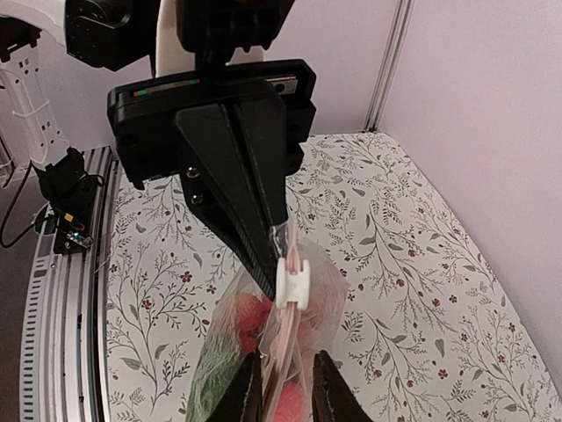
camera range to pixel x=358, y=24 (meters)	0.62
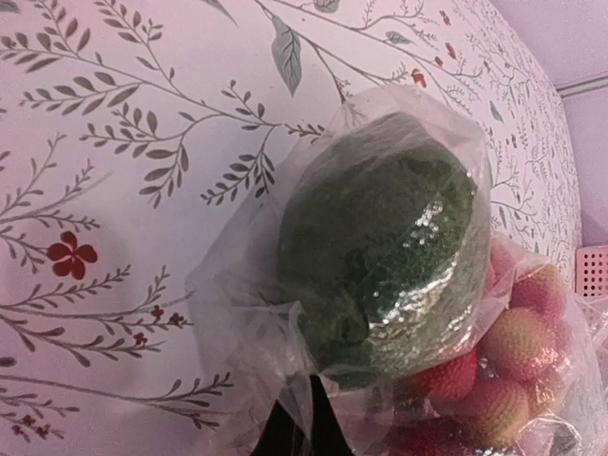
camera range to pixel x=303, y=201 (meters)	0.08
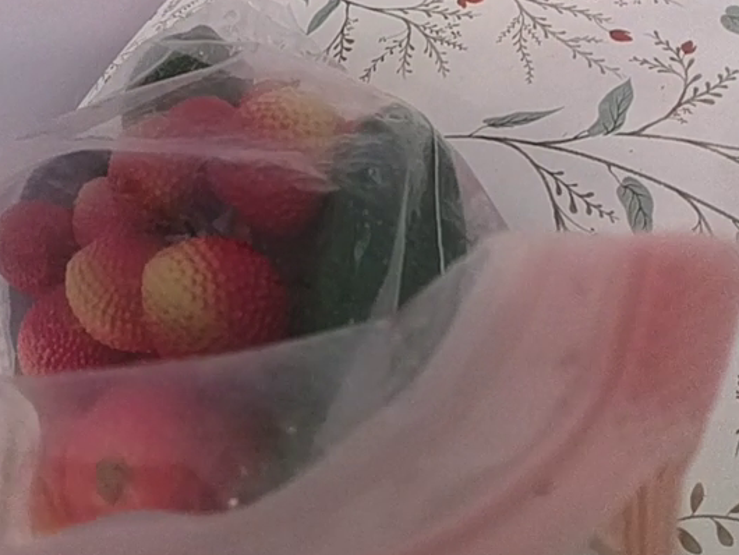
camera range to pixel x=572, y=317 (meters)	0.12
